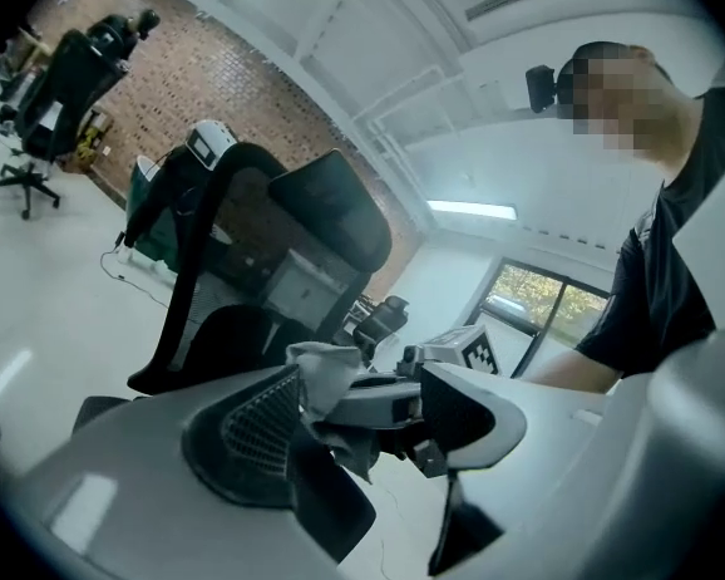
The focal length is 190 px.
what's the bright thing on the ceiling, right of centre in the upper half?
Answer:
A fluorescent-style light
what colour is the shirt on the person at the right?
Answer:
Black
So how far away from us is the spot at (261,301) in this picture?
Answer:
About 0.38 m.
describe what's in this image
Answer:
A tilted fisheye wrist view of an indoor workspace, with gripper jaws at a grey cloth, a mesh office chair behind, and a person with a blurred face on the right.
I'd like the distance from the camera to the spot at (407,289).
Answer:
About 3.15 m.
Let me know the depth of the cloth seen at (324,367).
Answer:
About 0.15 m.
